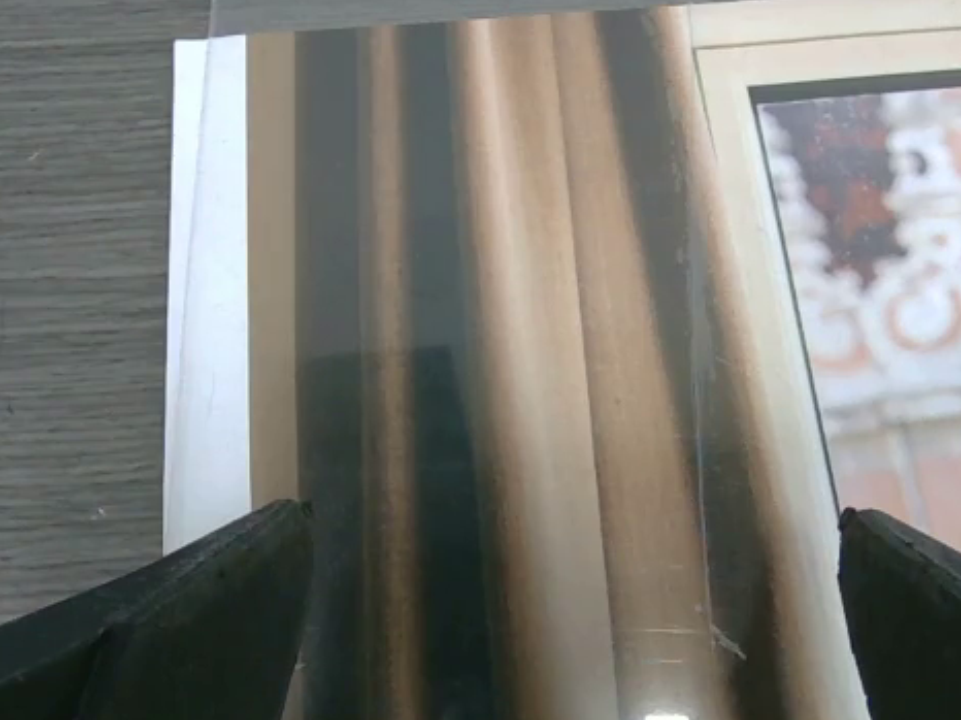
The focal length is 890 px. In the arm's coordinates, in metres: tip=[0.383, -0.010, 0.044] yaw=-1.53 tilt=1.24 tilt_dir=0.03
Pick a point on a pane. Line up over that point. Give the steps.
Pane: pixel (922, 281)
Going straight down, the gripper lands at: (574, 560)
Offset right in the picture ≈ 0.076 m
Offset up in the picture ≈ 0.061 m
Picture right, in the arm's axes = (cos(yaw), sin(yaw)) = (cos(-1.53), sin(-1.53)) = (0.041, -0.999)
Picture up, in the arm's axes = (-sin(yaw), cos(yaw)) = (0.999, 0.041)
Move = offset right · picture right + offset up · picture up = 0.076 · (0.041, -0.999) + 0.061 · (0.999, 0.041) = (0.064, -0.073) m
New position = tip + move = (0.383, -0.010) + (0.064, -0.073) = (0.447, -0.083) m
Length of the move = √(0.064² + (-0.073)²) = 0.097 m
Lined up to begin with (within 0.02 m)? 0.097 ≥ 0.02, so no
